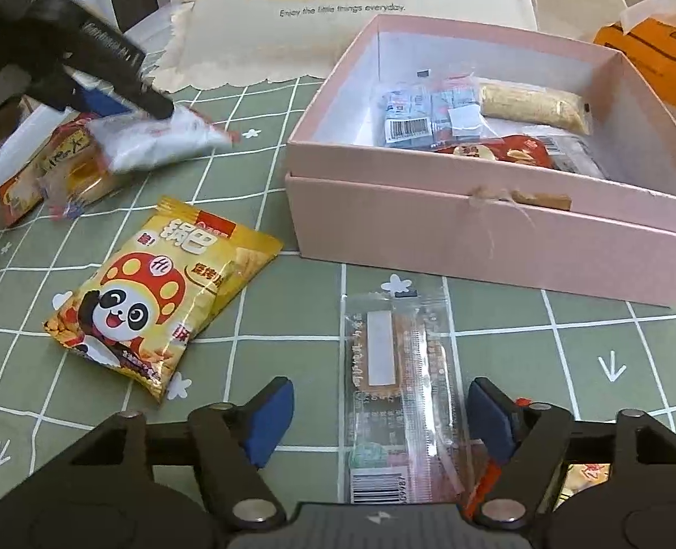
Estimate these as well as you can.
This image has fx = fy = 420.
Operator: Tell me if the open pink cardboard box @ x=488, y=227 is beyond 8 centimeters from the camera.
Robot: yes
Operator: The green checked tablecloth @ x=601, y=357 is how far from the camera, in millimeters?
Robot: Roughly 161 millimeters.
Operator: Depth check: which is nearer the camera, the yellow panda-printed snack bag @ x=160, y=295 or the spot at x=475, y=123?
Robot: That would be the yellow panda-printed snack bag @ x=160, y=295.
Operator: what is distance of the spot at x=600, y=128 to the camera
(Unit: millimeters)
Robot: It's about 273 millimeters away.
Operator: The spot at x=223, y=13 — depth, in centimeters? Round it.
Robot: It's about 36 centimeters away.
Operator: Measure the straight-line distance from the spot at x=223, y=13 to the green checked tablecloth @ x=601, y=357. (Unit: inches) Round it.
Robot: They're about 17 inches apart.
